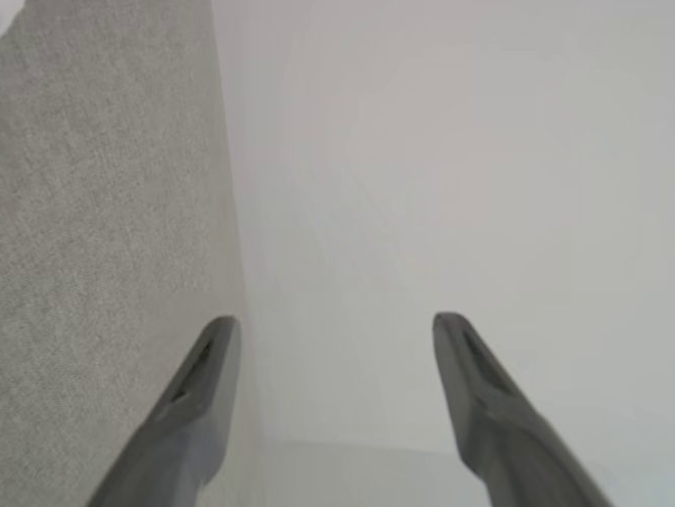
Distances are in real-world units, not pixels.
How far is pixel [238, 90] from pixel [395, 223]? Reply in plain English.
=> The estimated distance from pixel [395, 223] to pixel [238, 90] is 235 mm.
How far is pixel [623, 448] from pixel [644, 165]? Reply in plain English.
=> The estimated distance from pixel [644, 165] to pixel [623, 448] is 425 mm.
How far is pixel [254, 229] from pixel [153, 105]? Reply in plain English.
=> The estimated distance from pixel [153, 105] to pixel [254, 229] is 398 mm.
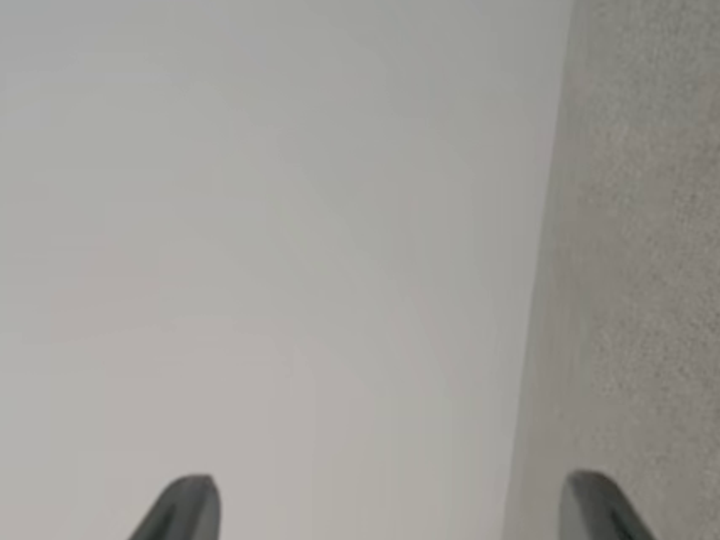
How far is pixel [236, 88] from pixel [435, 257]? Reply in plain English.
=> The estimated distance from pixel [435, 257] to pixel [236, 88] is 176 mm.
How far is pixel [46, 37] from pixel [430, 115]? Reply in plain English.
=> The estimated distance from pixel [430, 115] to pixel [46, 37] is 242 mm.
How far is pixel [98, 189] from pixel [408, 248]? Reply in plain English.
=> The estimated distance from pixel [408, 248] to pixel [98, 189] is 210 mm.
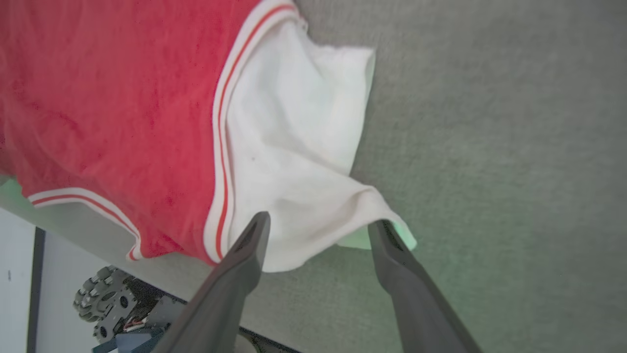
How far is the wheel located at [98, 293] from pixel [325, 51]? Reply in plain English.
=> The estimated distance from pixel [325, 51] to the wheel located at [98, 293] is 562 mm.
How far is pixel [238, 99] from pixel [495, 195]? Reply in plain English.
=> The estimated distance from pixel [495, 195] to pixel [238, 99] is 140 mm.
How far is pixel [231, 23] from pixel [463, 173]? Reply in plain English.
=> The estimated distance from pixel [463, 173] to pixel [231, 23] is 147 mm.
